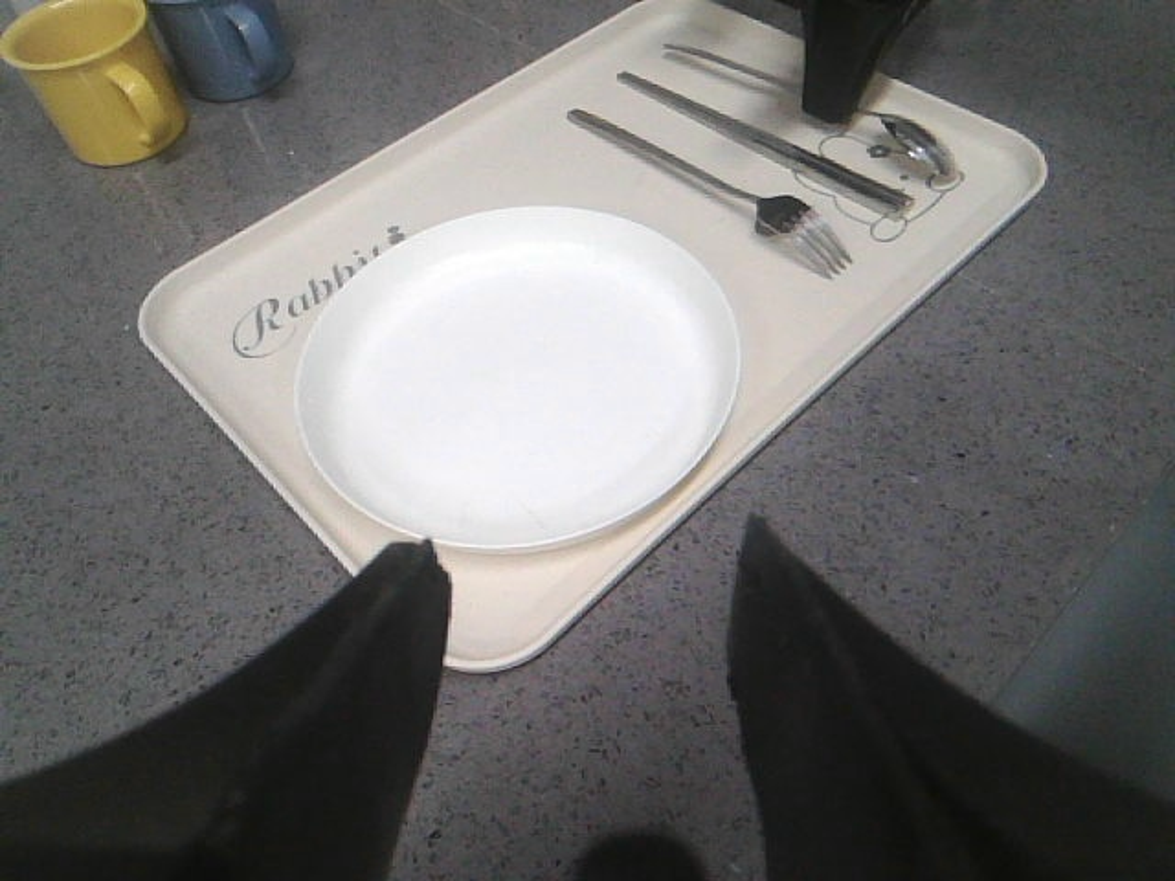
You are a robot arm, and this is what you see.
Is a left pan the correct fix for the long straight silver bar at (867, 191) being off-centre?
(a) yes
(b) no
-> (b) no
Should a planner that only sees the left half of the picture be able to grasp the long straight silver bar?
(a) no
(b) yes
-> (a) no
